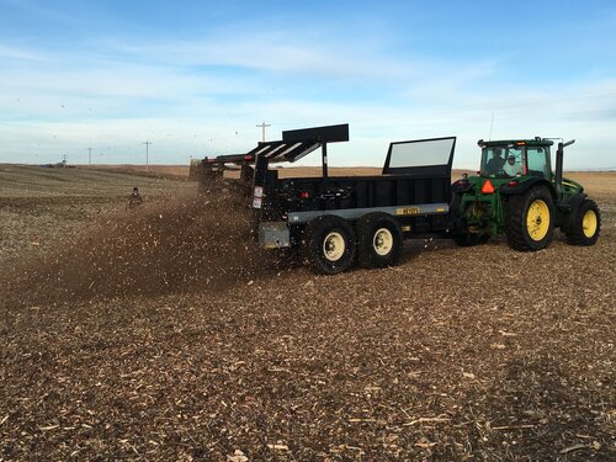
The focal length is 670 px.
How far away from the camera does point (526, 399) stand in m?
5.16

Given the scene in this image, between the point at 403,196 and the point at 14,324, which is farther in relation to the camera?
the point at 403,196

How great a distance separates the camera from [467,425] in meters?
4.64

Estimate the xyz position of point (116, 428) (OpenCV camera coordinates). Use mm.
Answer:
(-1300, 1338, 4470)

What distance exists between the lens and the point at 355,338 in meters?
6.81

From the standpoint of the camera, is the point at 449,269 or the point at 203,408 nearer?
the point at 203,408

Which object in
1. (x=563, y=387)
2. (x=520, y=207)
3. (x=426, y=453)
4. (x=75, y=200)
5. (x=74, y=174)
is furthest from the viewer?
(x=74, y=174)

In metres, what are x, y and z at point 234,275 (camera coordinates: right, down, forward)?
(-1.13, 0.68, 10.21)

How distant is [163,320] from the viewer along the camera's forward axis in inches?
298

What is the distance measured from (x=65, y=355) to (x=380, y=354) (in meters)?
2.92

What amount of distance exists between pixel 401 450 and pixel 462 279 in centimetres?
638

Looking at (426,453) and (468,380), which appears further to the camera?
(468,380)

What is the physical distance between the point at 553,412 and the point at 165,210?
6839mm

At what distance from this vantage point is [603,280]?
10.2 m

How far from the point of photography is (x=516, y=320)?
7.61 metres

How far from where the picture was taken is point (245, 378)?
5.49 m

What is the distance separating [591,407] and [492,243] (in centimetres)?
990

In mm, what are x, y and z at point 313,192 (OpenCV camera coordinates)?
(83, -607, 10632)

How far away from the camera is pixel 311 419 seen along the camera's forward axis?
468 centimetres

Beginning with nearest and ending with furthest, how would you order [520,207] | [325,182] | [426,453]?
[426,453] < [325,182] < [520,207]

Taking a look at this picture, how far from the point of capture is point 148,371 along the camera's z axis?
5.65m

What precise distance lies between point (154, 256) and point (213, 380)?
4754 millimetres

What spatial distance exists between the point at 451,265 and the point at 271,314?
4775mm
